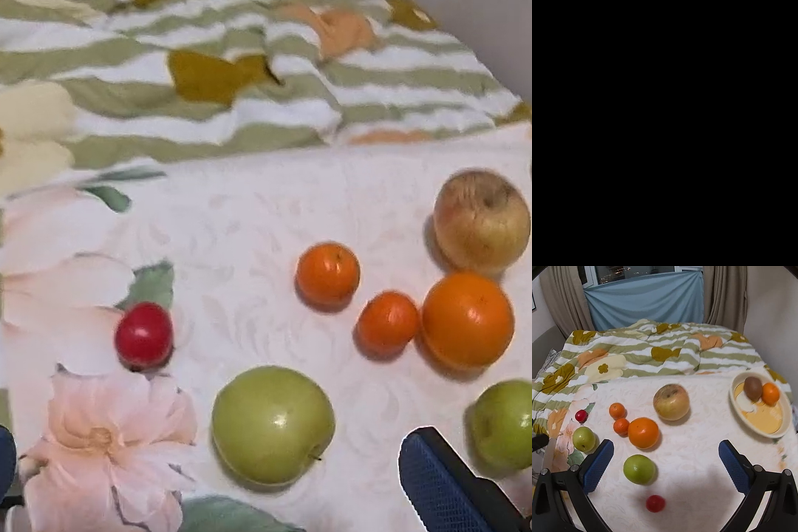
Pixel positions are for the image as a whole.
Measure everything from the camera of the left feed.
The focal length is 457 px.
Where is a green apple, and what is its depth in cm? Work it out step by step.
Location: (274, 423)
Opposite edges: (224, 470), (313, 380)
Apparent size = √((313 - 224)² + (470 - 380)²) = 127 px
Actual size ≈ 5.5 cm
Distance from the camera = focal length × actual size / apparent size = 457 × 5.5 / 127 = 19.8 cm
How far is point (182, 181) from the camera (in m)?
0.312
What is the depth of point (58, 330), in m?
0.245
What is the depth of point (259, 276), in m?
0.275
